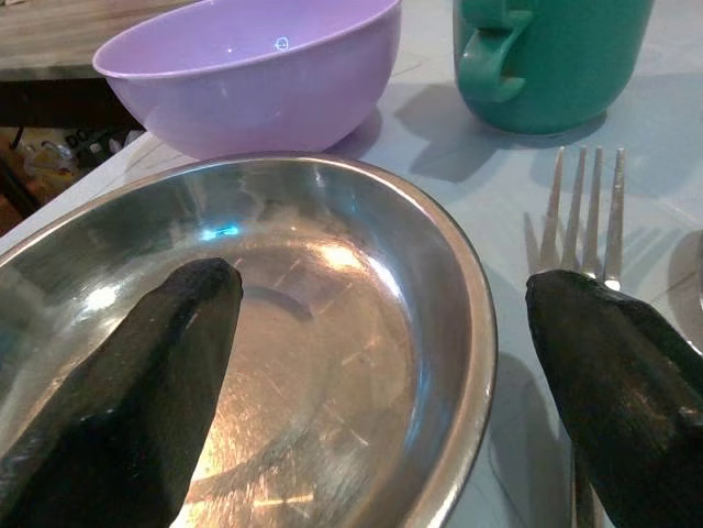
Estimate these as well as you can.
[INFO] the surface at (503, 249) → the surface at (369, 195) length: 5.0 centimeters.
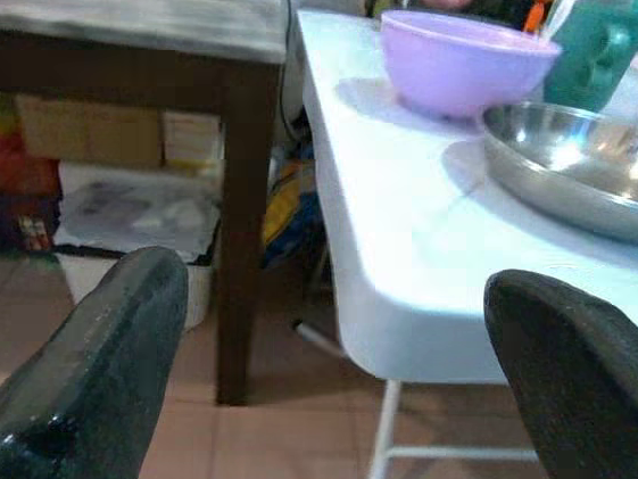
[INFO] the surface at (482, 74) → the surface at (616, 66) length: 13.2 centimeters.
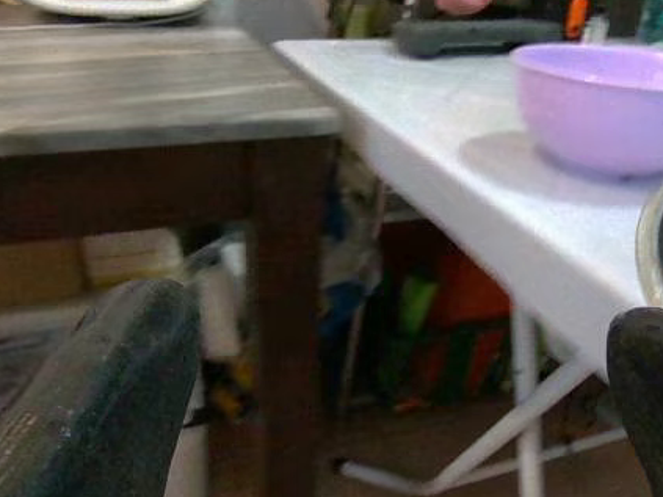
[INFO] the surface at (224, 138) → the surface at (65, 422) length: 41.7 centimeters.
